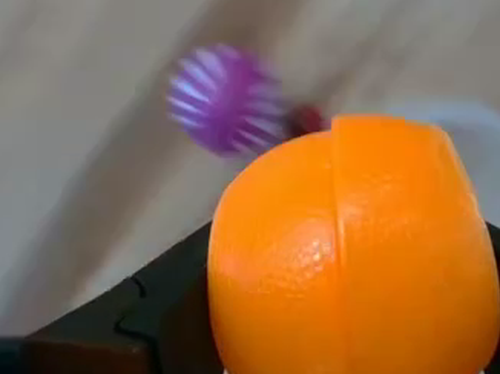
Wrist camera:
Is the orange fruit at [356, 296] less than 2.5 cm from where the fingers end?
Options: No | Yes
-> No
